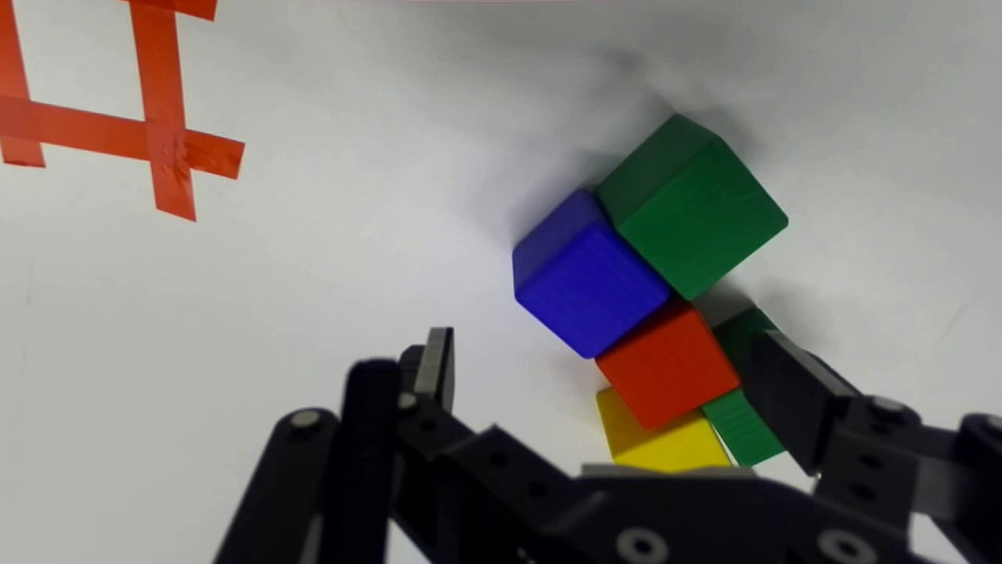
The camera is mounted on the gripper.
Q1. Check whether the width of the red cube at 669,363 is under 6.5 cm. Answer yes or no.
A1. yes

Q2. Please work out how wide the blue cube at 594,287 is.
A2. roughly 6.4 cm

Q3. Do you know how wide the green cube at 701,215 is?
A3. roughly 5.0 cm

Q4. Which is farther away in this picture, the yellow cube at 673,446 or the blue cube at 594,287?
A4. the yellow cube

